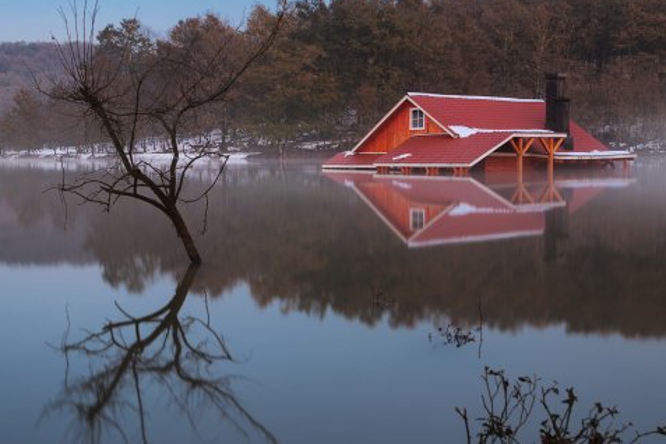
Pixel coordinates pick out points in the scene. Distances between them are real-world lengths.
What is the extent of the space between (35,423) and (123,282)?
545cm

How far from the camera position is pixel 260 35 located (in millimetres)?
58202

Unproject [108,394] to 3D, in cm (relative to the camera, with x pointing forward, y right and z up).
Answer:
(623, -154, -119)

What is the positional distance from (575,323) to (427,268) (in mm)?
3343

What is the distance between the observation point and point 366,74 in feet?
171

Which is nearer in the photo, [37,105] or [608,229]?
[608,229]

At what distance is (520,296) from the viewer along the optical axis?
928 cm

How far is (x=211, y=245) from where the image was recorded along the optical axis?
47.6 ft

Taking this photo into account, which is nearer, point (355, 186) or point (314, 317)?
point (314, 317)

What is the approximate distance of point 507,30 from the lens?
2330 inches

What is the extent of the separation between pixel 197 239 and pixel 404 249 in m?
3.99

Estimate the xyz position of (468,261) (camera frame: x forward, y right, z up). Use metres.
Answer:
(11.60, 1.76, -0.52)

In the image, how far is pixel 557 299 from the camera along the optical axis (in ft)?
29.9

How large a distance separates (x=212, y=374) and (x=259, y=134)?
45775mm

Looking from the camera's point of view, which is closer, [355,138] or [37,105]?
[355,138]

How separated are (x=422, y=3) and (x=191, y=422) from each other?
2744 inches

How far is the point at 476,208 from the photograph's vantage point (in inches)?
747

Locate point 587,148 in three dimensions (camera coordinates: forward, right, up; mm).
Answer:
(35285, 10084, 2911)

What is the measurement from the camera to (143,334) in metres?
8.11

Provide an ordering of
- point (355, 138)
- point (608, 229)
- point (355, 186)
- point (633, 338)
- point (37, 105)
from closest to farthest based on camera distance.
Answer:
point (633, 338) < point (608, 229) < point (355, 186) < point (355, 138) < point (37, 105)

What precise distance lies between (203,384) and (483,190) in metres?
19.0

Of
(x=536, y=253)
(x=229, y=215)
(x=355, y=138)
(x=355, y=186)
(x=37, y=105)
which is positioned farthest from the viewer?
(x=37, y=105)

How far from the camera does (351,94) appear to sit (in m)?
52.9
